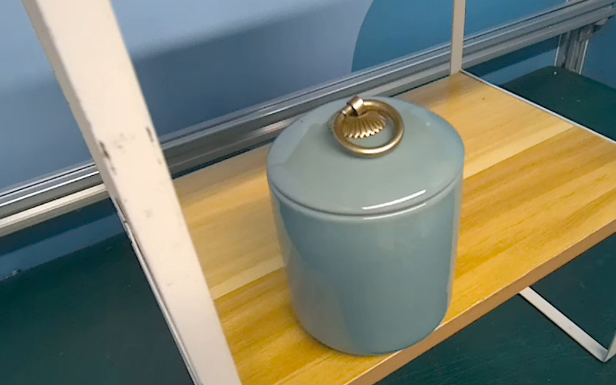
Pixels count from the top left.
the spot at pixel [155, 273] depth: 5.0 in
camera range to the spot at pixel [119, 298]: 18.7 in
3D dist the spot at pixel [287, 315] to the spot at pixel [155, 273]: 4.3 in
